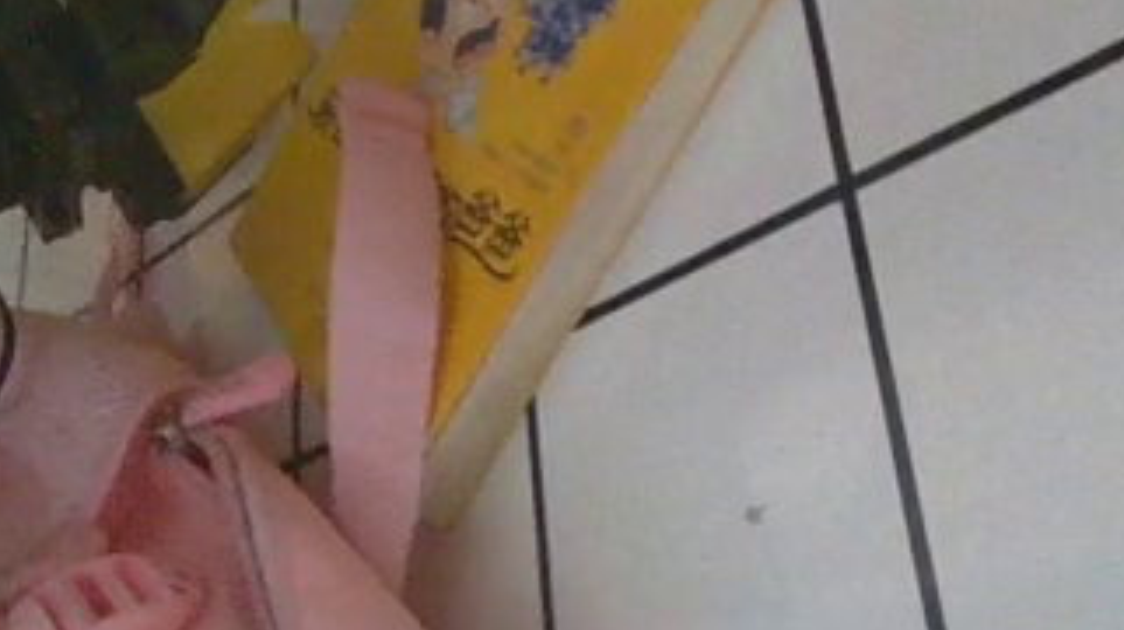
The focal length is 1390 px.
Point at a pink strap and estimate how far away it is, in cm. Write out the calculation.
Position in the image: (379, 313)
Endpoints: (327, 336), (439, 336)
Size in the image = 439 - 327 = 112 px
Actual size ≈ 2.8 cm
Depth = focal length * actual size / size in the image = 1390 * 2.8 / 112 = 34.7 cm
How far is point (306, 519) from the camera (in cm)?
31.6
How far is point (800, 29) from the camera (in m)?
0.305
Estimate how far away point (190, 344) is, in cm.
45.6
